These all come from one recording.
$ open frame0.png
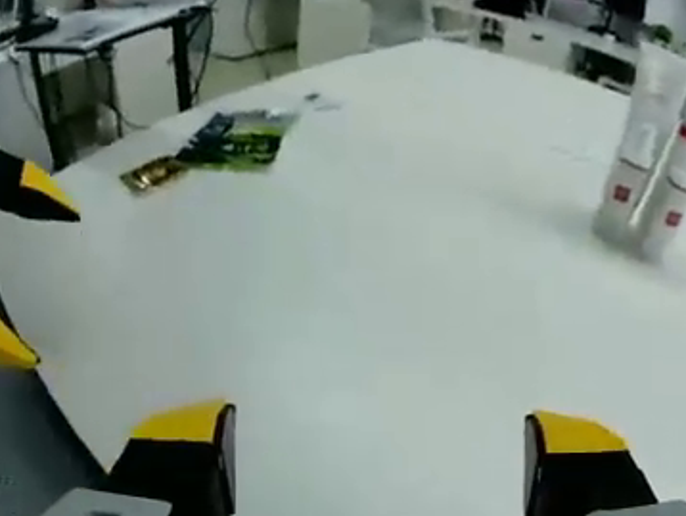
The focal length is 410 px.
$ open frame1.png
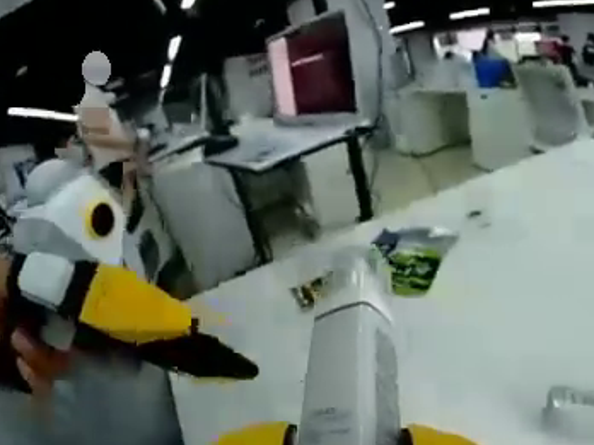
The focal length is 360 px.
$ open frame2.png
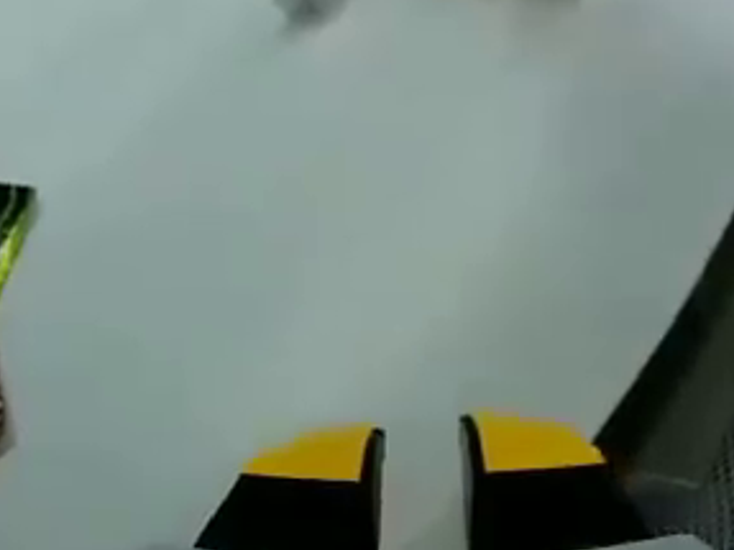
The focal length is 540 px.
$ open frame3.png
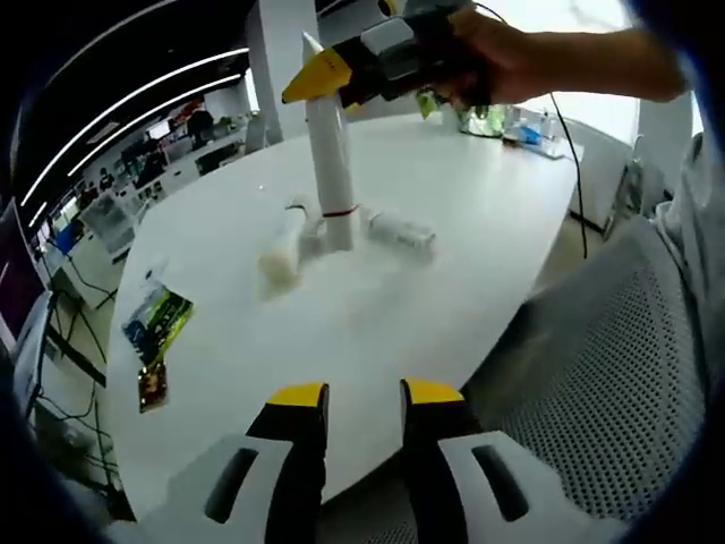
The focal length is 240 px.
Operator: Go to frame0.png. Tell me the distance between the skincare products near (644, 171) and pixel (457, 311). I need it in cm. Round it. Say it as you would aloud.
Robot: Twenty-one centimetres
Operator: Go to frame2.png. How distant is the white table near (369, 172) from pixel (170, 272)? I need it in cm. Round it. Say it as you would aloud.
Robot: Nine centimetres
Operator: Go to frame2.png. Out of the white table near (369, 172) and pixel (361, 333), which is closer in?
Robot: Pixel (361, 333)
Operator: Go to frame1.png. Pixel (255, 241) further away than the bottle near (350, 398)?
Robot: Yes
